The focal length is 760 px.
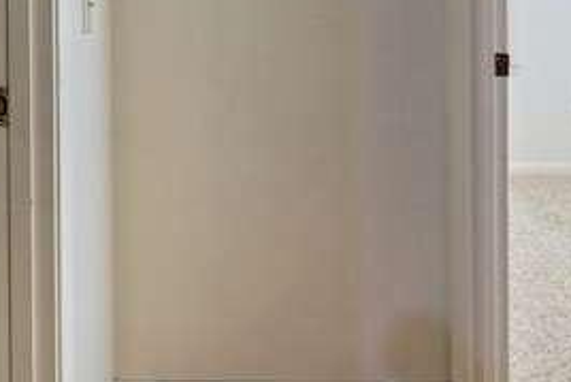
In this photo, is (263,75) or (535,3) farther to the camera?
(535,3)

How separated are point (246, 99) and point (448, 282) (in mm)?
652

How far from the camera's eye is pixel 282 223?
6.27ft

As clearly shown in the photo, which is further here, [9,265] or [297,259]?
[297,259]

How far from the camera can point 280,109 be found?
73.8 inches

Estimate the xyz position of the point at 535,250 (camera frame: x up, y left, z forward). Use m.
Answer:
(-0.24, -1.03, 3.55)

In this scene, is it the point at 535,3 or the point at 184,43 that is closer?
the point at 184,43

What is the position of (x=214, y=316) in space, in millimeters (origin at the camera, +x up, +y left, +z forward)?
(-307, 182, 1912)

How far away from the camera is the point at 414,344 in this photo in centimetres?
199

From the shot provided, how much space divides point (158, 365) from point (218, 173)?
50 centimetres

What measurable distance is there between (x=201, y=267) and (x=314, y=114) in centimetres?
46

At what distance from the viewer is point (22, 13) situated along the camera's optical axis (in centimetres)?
89

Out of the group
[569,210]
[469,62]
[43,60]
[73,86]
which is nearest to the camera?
[43,60]

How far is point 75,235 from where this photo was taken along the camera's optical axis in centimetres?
115

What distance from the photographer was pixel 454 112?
1871mm

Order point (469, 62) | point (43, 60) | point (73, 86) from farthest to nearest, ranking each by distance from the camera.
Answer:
point (469, 62) > point (73, 86) > point (43, 60)

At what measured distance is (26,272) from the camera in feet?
3.09

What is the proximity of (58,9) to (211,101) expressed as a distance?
0.90 m

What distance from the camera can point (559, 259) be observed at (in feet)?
11.3

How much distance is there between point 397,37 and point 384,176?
1.09 feet

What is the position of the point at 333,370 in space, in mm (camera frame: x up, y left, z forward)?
(-434, -105, 1975)

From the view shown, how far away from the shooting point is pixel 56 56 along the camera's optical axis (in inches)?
37.3

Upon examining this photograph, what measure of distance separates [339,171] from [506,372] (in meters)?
0.58
